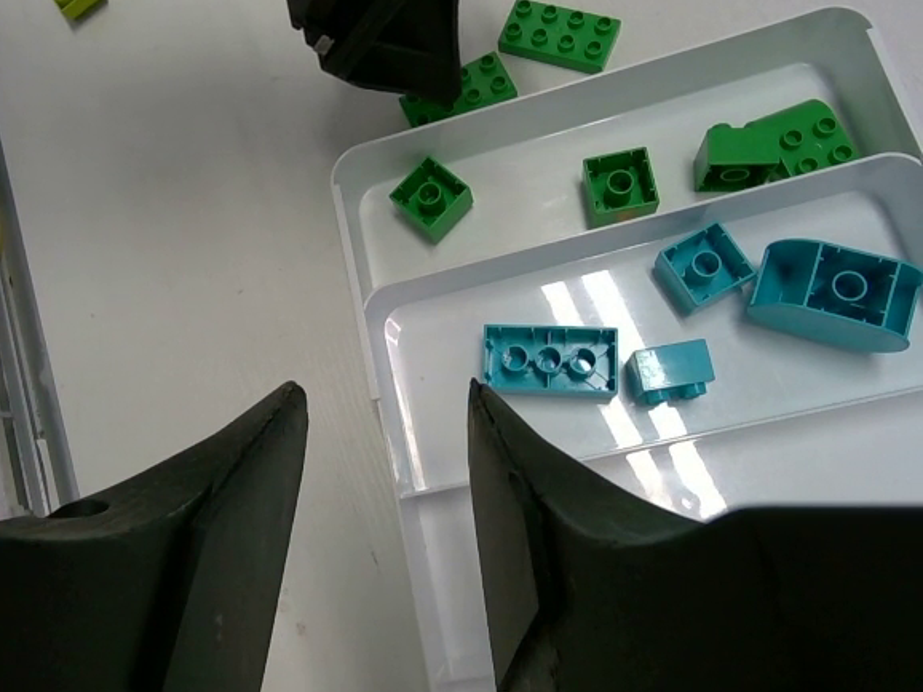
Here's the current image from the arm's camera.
Query: What's the span of the green brick at (545, 32) along its longest direction? Give it in inches.
Result: 2.5
Query: Work out how far the white tray at (519, 262) is from the green brick at (545, 32). Give it in inches.
Result: 5.6
